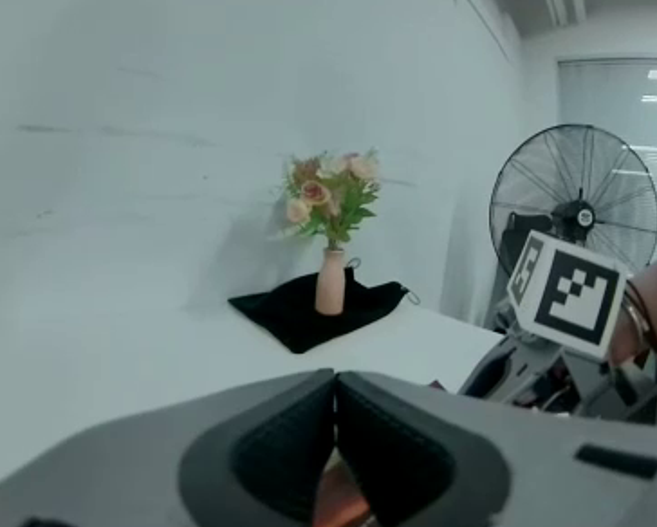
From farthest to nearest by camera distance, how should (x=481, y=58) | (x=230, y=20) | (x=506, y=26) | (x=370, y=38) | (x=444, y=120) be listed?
(x=506, y=26) > (x=481, y=58) > (x=444, y=120) > (x=370, y=38) > (x=230, y=20)

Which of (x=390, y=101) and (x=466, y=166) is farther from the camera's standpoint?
(x=466, y=166)

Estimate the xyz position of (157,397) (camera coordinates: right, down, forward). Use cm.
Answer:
(-18.6, 15.0, 26.1)

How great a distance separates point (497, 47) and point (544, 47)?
0.87 meters

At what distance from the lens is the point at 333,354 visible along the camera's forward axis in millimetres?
401

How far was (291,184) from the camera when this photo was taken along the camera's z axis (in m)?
0.41

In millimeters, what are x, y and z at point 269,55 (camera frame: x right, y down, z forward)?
(-130, -439, 475)

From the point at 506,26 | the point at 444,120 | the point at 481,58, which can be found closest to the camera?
the point at 444,120

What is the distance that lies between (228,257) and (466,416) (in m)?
0.53

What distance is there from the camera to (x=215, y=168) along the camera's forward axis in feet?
1.56

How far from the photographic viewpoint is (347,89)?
0.62 m

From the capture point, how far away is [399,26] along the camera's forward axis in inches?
27.08

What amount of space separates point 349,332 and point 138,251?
39.7cm

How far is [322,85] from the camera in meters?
0.57

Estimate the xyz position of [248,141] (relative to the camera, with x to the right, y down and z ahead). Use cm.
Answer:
(-16.3, -24.2, 50.1)

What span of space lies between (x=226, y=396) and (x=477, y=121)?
1.53 m

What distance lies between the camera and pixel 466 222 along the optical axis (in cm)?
124.9

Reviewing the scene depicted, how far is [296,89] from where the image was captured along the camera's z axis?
53.5 cm

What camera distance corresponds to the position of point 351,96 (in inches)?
24.94

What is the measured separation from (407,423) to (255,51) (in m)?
0.64

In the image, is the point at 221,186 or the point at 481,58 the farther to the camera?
the point at 481,58

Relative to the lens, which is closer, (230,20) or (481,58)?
(230,20)

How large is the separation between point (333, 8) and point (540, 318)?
80.8 cm
